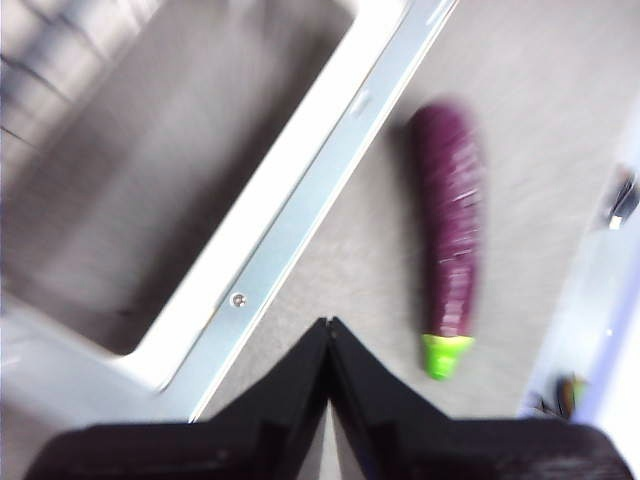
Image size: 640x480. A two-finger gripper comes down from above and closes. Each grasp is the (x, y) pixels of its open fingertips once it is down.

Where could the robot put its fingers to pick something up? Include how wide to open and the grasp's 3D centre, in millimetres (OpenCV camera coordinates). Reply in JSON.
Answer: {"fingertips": [[392, 254], [483, 253]], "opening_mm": 66, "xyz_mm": [74, 9, 301]}

